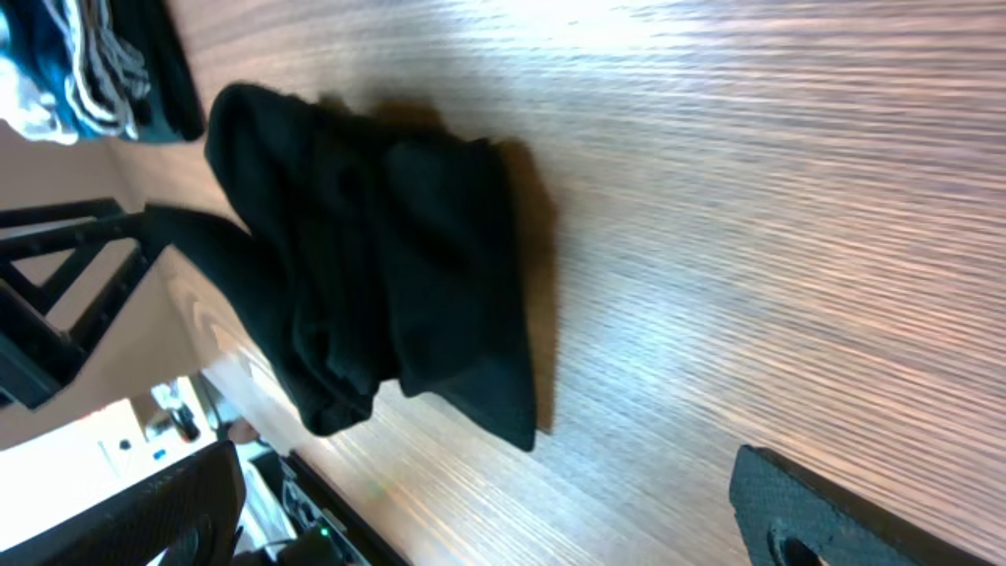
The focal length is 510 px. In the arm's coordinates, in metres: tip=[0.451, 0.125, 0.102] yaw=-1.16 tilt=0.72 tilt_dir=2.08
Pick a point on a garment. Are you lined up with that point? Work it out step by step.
Garment: at (368, 275)
Going straight down, the gripper lands at: (720, 267)
Gap right in the picture ≈ -0.135 m
Gap up in the picture ≈ -0.032 m
Picture right, in the arm's axes = (cos(yaw), sin(yaw)) = (cos(-1.16), sin(-1.16)) = (0.399, -0.917)
Picture up, in the arm's axes = (-sin(yaw), cos(yaw)) = (0.917, 0.399)
Move = gap right * picture right + gap up * picture up = -0.135 * (0.399, -0.917) + (-0.032) * (0.917, 0.399) = (-0.083, 0.111) m
Target = tip + move = (0.451, 0.125) + (-0.083, 0.111) = (0.368, 0.236) m
Distance to move = sqrt((-0.083)^2 + 0.111^2) = 0.139 m
Lined up (within 0.02 m)? 0.139 >= 0.02, so no
